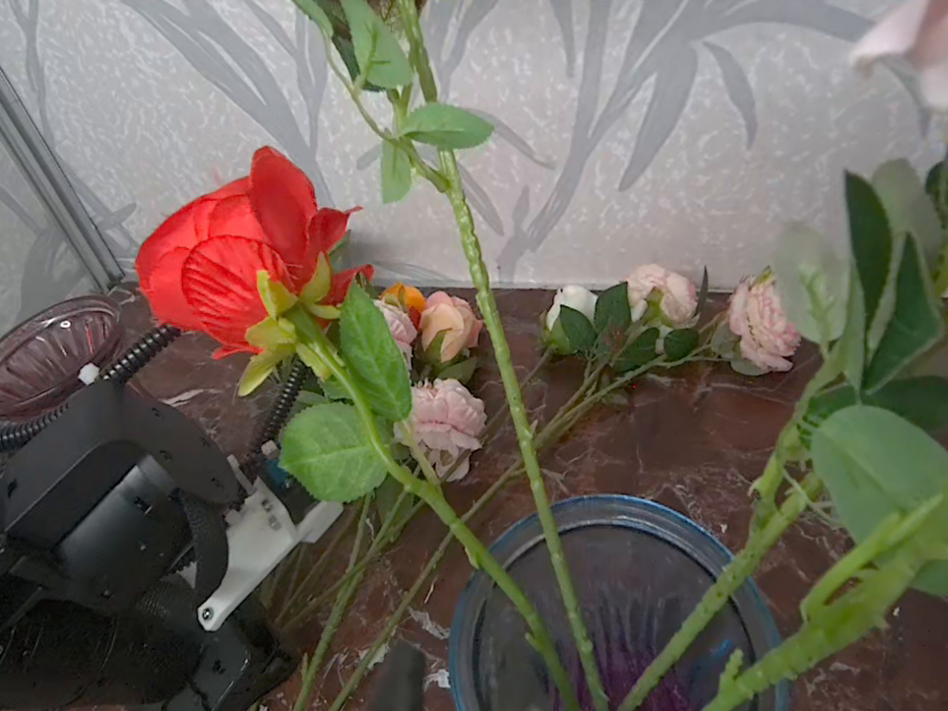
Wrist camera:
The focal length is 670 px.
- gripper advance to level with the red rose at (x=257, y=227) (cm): 15.3
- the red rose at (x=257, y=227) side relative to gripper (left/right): left
